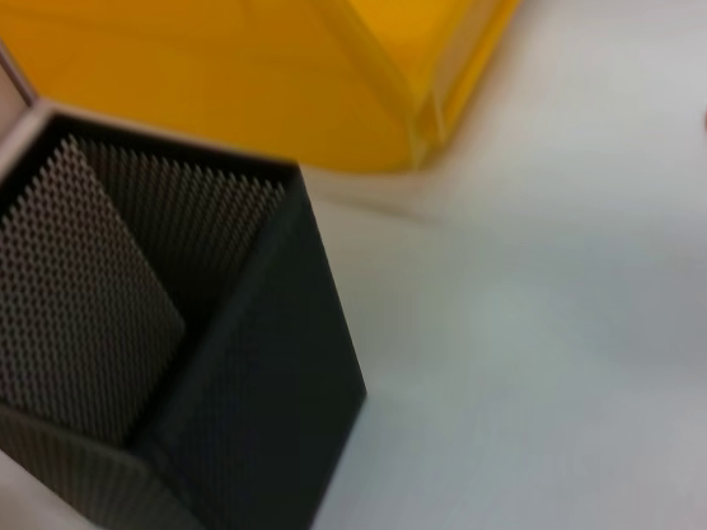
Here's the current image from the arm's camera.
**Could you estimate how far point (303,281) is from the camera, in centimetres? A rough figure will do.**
18

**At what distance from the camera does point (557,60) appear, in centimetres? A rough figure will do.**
33

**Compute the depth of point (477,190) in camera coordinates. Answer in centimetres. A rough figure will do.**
30

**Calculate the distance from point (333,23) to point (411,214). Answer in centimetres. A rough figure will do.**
8

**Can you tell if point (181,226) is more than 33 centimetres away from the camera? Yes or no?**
no

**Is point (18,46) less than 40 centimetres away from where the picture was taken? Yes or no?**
yes

